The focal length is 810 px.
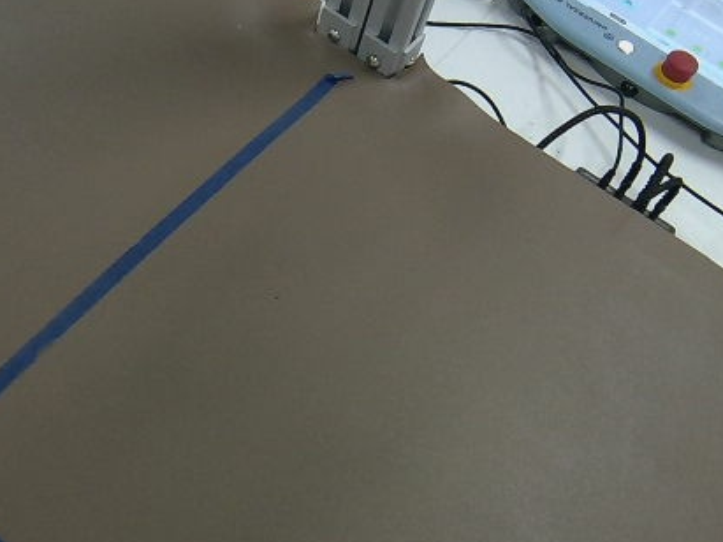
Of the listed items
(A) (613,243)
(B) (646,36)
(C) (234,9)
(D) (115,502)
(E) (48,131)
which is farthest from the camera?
(B) (646,36)

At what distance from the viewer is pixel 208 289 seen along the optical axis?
43.5cm

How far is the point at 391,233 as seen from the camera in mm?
487

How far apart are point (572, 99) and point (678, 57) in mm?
94

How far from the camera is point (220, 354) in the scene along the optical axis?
0.415 metres

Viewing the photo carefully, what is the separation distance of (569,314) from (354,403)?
5.88 inches

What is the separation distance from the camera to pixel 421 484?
40.2 centimetres

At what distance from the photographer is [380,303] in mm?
457

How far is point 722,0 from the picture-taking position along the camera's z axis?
2.774ft

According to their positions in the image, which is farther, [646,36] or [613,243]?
[646,36]

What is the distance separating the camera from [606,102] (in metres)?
0.763

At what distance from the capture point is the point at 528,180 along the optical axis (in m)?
0.538

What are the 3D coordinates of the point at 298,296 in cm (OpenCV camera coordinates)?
(-3.5, 1.4, 44.6)

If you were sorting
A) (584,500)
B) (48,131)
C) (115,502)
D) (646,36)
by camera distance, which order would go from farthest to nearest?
(646,36), (48,131), (584,500), (115,502)

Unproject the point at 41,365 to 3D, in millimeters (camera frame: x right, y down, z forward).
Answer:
(-156, 46, 388)

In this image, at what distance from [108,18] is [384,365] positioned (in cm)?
29.2

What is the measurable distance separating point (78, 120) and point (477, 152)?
0.251 metres

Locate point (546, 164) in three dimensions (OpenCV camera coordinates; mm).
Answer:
(122, -70, 550)

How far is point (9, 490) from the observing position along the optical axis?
1.156 feet

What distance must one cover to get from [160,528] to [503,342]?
0.214 m

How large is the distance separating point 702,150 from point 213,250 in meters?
0.506

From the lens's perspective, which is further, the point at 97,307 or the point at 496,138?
the point at 496,138

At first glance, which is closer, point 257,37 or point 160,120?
point 160,120
